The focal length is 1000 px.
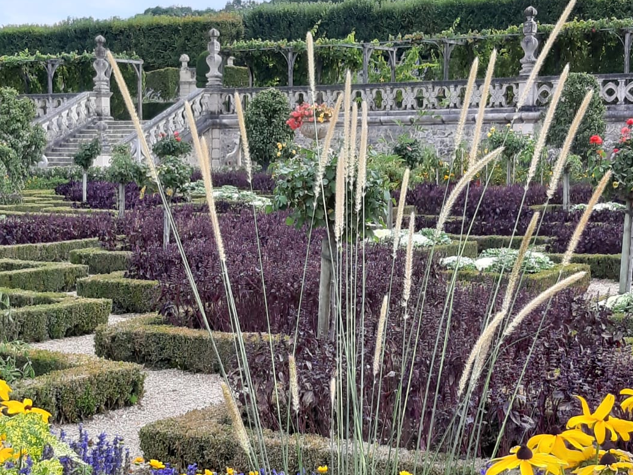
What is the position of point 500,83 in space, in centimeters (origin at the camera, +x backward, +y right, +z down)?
(-2436, 429, -360)

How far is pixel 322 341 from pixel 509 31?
937 inches

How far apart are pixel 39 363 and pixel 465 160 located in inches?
593

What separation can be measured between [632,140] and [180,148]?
7602 millimetres

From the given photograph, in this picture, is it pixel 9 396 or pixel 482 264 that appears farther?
pixel 482 264

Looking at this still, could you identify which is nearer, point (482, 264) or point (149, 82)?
point (482, 264)

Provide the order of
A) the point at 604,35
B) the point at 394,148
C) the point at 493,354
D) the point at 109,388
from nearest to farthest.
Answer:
the point at 493,354
the point at 109,388
the point at 394,148
the point at 604,35

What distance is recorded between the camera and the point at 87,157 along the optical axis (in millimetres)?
18706

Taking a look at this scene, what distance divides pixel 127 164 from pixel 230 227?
10.1 feet

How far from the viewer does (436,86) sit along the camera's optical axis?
25898 millimetres

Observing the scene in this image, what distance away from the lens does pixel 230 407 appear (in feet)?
7.11

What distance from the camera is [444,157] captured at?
2404 centimetres

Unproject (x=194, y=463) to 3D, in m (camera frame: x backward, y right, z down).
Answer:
(-4.60, -0.57, 1.06)

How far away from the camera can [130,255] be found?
36.0ft

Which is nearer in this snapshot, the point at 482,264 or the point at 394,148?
the point at 482,264

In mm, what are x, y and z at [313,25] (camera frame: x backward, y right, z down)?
(-35269, -153, -7263)

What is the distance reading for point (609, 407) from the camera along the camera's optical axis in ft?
6.85

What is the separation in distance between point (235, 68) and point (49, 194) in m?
12.9

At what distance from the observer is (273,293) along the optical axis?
8136 mm

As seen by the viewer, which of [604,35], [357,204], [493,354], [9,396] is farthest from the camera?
[604,35]

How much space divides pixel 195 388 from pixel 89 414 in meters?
0.94

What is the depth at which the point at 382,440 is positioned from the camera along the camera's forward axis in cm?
473

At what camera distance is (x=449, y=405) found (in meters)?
4.65
